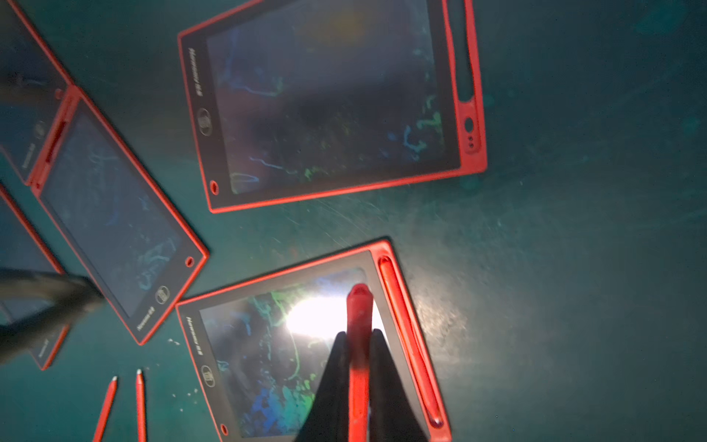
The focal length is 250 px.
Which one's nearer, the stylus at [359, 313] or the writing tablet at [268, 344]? Should be the stylus.
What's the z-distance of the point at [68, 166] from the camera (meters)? 0.272 meters from the camera.
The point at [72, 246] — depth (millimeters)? Looks like 284 millimeters.
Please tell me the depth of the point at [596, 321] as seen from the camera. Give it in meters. The camera is 0.150 meters from the point at [596, 321].
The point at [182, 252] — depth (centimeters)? It's 23.6 centimeters away.
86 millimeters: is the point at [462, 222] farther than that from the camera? yes
